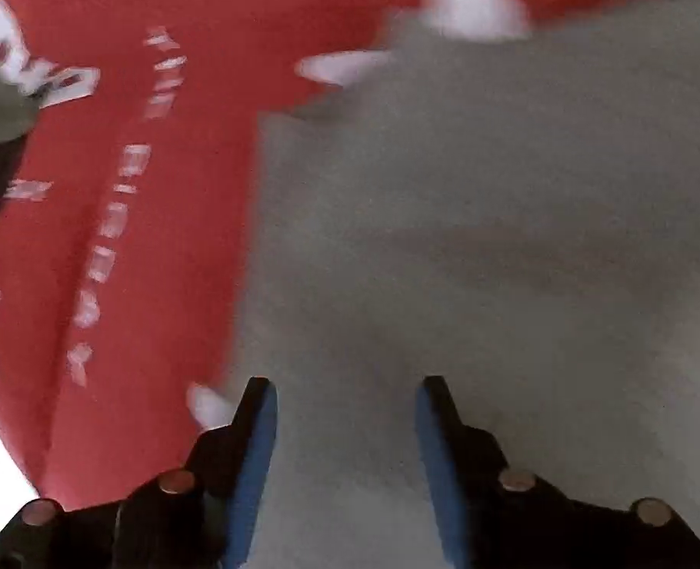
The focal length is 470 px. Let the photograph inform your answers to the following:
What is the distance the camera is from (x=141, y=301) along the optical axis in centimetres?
29.3

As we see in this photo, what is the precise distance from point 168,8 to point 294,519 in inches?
12.22

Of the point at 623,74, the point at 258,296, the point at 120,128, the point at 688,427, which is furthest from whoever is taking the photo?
the point at 120,128

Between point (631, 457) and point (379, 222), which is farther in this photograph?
point (379, 222)

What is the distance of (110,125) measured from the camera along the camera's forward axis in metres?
0.40

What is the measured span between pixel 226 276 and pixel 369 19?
0.511ft

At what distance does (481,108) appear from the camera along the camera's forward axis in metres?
0.17

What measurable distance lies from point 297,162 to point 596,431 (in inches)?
6.41

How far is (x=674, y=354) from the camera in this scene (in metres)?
0.12

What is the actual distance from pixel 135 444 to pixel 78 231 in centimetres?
23.0

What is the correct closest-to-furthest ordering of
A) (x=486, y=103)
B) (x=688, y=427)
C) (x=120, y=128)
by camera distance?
(x=688, y=427) < (x=486, y=103) < (x=120, y=128)

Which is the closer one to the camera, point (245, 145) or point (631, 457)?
point (631, 457)

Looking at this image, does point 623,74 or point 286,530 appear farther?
point 286,530

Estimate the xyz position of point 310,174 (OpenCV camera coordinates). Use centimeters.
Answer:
(-1.7, -4.7, 20.1)

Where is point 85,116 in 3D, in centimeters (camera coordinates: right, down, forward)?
(-28.9, -18.2, 43.8)

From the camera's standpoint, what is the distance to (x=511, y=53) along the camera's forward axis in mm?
174

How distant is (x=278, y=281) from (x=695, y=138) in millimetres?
173

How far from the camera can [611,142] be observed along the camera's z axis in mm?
145

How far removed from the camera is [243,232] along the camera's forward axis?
0.821ft

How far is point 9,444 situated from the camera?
0.45m

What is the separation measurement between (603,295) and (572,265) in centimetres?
1.5

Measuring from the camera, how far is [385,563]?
15.8 cm

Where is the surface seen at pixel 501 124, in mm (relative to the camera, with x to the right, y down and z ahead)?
(58, -61, 168)
